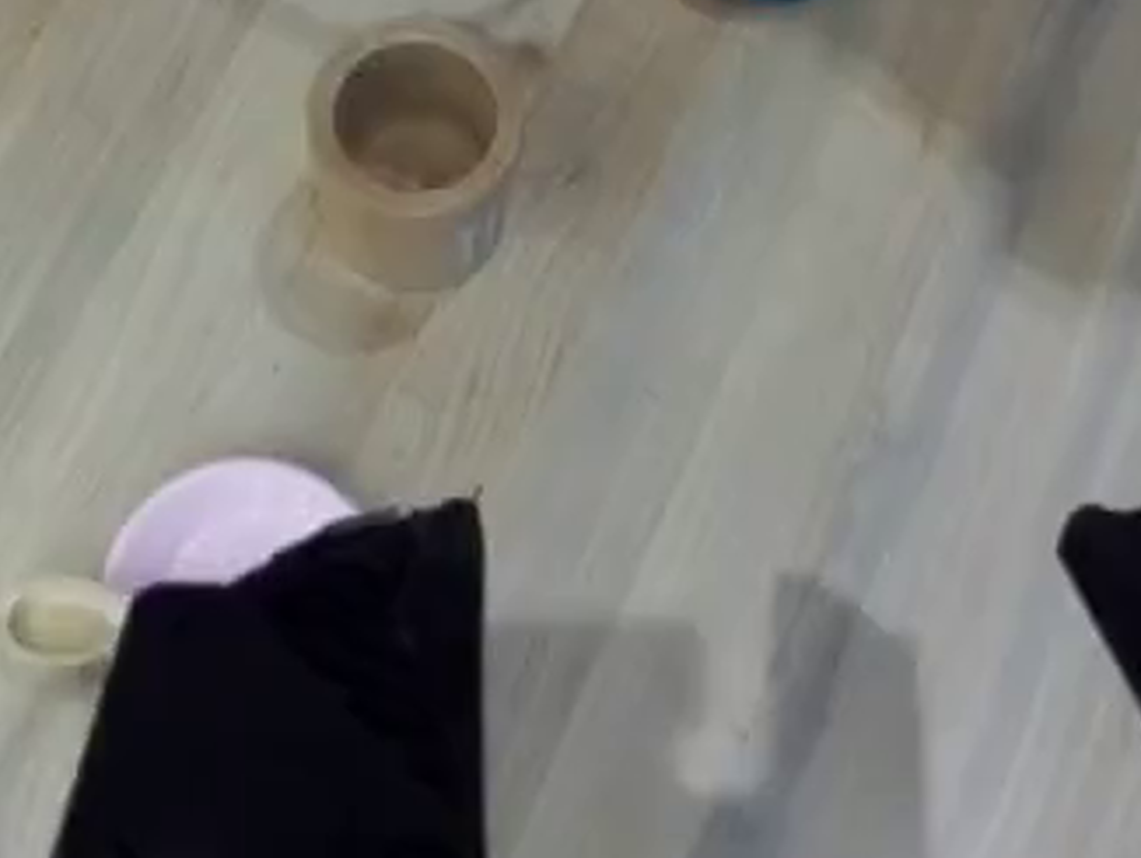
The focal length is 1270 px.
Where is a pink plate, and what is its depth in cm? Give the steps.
Location: (236, 509)
Edges: (107, 577), (314, 473)
Apparent span = √((314 − 107)² + (577 − 473)²) = 232 px
Real span ≈ 6.3 cm
Distance = focal length × real span / apparent span = 1270 × 6.3 / 232 = 34.5 cm
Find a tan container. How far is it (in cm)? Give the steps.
Location: (414, 92)
Edges: (416, 22), (416, 288)
Apparent span = 288 − 22 = 266 px
Real span ≈ 7.6 cm
Distance = focal length × real span / apparent span = 1270 × 7.6 / 266 = 36.3 cm
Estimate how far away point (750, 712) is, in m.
0.37
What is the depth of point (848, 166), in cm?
40.7
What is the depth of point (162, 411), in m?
0.38
